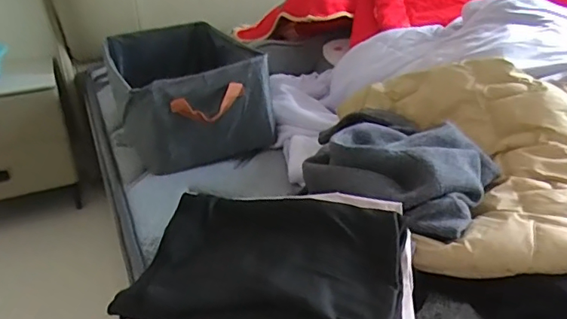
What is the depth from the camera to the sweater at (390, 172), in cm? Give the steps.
Edges: (317, 139), (482, 197)
Actual size across the line of sight ≈ 24.2 cm
Size in the image = √((482 - 317)² + (197 - 139)²) = 175 px
Focal length ≈ 520 px
Distance = focal length · actual size / size in the image = 520 · 24.2 / 175 = 71.9 cm
